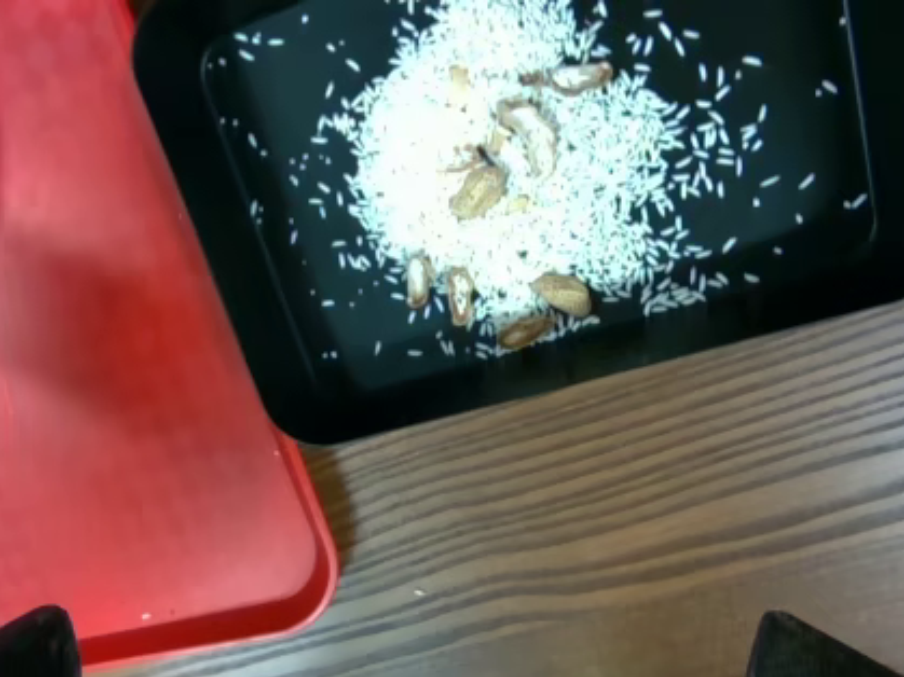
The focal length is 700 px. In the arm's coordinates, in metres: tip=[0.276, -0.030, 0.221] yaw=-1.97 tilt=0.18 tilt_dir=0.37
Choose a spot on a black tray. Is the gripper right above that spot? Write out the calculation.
Black tray: at (872, 139)
Going straight down, the gripper lands at: (480, 315)
Offset right in the picture ≈ 0.148 m
Offset up in the picture ≈ 0.074 m
Picture right, in the arm's axes = (cos(yaw), sin(yaw)) = (cos(-1.97), sin(-1.97)) = (-0.389, -0.921)
Picture up, in the arm's axes = (-sin(yaw), cos(yaw)) = (0.921, -0.389)
Move = offset right * picture right + offset up * picture up = 0.148 * (-0.389, -0.921) + 0.074 * (0.921, -0.389) = (0.011, -0.165) m
New position = tip + move = (0.276, -0.030) + (0.011, -0.165) = (0.287, -0.195) m
Length of the move = sqrt(0.011^2 + (-0.165)^2) = 0.165 m
Lined up (within 0.02 m)? 0.165 >= 0.02, so no
